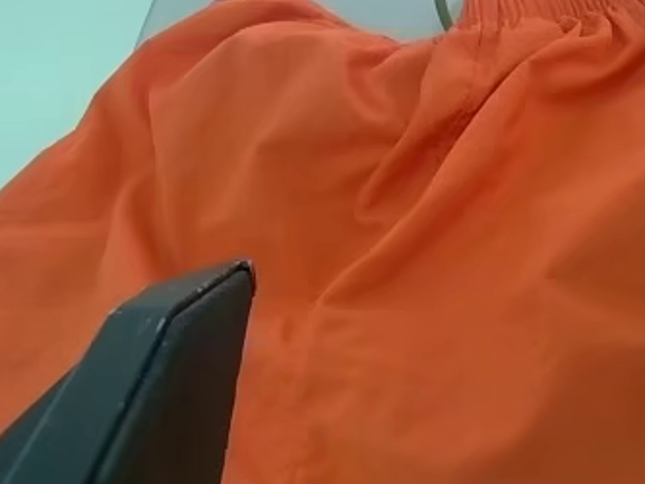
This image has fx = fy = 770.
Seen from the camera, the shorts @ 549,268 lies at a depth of 24.3 centimeters.
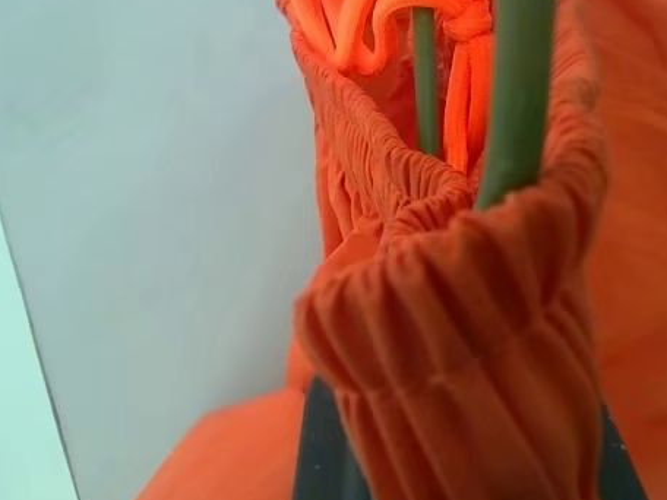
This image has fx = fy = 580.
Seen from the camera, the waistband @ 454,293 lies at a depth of 6.5 centimeters.
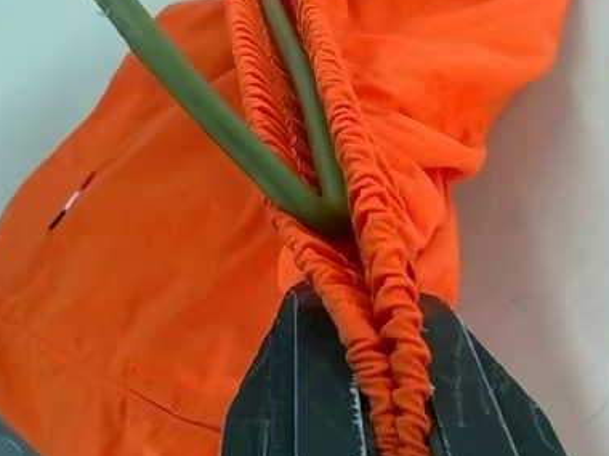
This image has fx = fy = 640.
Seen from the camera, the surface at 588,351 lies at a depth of 19.8 centimeters.
